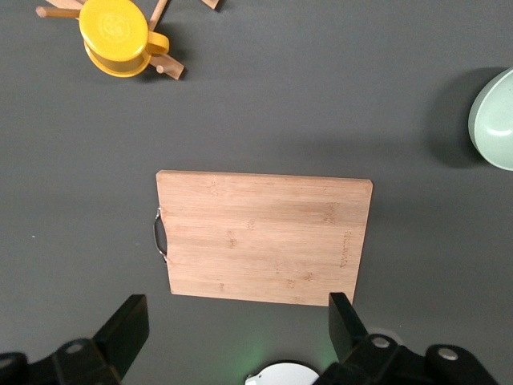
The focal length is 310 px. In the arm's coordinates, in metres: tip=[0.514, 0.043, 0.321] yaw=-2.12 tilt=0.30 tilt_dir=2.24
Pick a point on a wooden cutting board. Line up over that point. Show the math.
Wooden cutting board: pixel (268, 238)
Spot straight below the gripper: (274, 158)
Gap right in the image ~ -0.011 m
Gap up in the image ~ -0.132 m
Image right, in the arm's axes = (cos(yaw), sin(yaw)) = (cos(-2.12), sin(-2.12)) = (-0.522, -0.853)
Image up, in the arm's axes = (-sin(yaw), cos(yaw)) = (0.853, -0.522)
Move = gap right * image right + gap up * image up = -0.011 * (-0.522, -0.853) + (-0.132) * (0.853, -0.522) = (-0.107, 0.078) m
New position = tip + move = (0.514, 0.043) + (-0.107, 0.078) = (0.407, 0.121) m
Length of the move = sqrt((-0.107)**2 + 0.078**2) = 0.132 m
Lined up before the move (within 0.02 m)? 0.132 >= 0.02, so no
